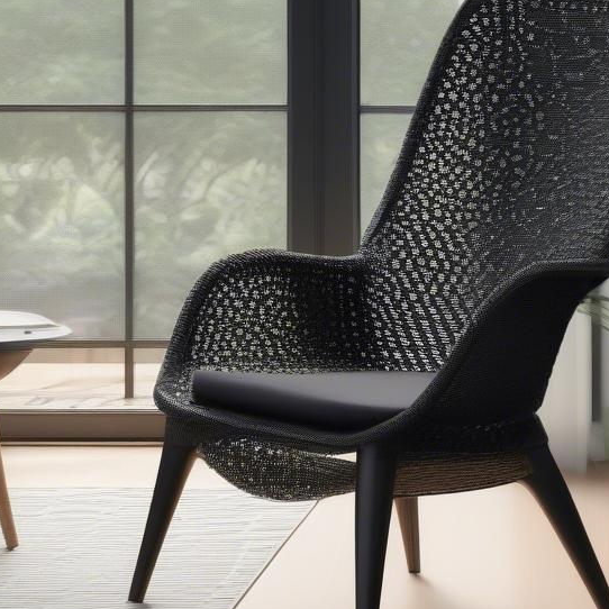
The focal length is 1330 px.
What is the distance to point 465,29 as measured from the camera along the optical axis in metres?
2.54

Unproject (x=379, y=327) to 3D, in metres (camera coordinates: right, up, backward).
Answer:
(0.14, -0.04, -2.52)

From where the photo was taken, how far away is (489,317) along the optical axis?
196 cm

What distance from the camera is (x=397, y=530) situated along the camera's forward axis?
2837 millimetres

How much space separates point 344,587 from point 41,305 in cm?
149

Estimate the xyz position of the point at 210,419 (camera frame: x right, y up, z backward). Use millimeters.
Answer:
(-147, -180, -2105)

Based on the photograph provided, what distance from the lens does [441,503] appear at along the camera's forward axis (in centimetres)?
307

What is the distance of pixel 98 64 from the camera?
357cm

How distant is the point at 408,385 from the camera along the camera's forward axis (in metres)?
2.17

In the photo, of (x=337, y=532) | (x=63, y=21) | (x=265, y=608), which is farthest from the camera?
(x=63, y=21)

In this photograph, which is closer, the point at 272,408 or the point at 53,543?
the point at 272,408

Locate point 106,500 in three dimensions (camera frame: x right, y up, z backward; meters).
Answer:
(-0.45, -0.45, -3.08)

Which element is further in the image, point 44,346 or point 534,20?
point 44,346

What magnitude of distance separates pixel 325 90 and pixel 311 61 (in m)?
0.09

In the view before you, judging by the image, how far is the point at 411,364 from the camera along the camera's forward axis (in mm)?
2486

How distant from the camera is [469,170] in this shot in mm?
2515

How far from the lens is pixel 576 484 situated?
3.26 metres

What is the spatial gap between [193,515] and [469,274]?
0.89m

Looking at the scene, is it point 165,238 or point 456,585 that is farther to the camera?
point 165,238

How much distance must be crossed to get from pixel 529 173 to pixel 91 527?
119 cm

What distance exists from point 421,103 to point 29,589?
116cm

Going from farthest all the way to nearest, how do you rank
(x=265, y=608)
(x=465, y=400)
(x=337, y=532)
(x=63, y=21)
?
(x=63, y=21), (x=337, y=532), (x=265, y=608), (x=465, y=400)

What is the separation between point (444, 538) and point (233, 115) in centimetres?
136
